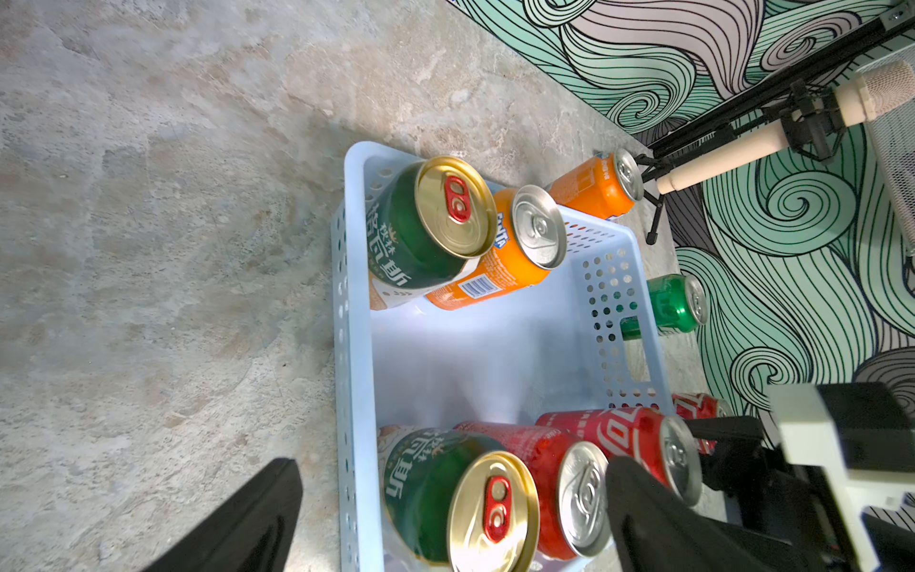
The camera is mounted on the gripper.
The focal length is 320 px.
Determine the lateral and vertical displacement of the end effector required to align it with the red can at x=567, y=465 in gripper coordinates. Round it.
7 cm to the right and 8 cm down

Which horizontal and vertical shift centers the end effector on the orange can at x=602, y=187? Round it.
15 cm to the right and 3 cm up

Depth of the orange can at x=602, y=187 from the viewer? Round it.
32 cm

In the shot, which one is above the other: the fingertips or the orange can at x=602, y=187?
the orange can at x=602, y=187

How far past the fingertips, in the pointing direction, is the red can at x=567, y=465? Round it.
6 cm

